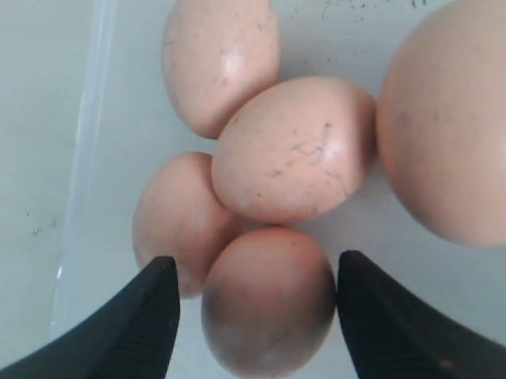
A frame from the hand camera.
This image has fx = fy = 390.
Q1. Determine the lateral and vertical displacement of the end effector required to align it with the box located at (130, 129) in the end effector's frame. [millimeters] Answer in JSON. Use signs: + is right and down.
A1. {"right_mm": -68, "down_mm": -21}

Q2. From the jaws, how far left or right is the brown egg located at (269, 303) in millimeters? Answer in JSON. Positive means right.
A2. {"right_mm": 3}

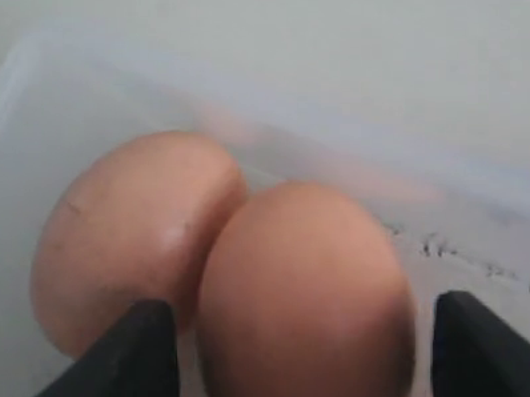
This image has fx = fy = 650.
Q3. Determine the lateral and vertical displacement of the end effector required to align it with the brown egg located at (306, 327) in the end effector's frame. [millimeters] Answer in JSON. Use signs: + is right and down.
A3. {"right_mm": 0, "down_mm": -8}

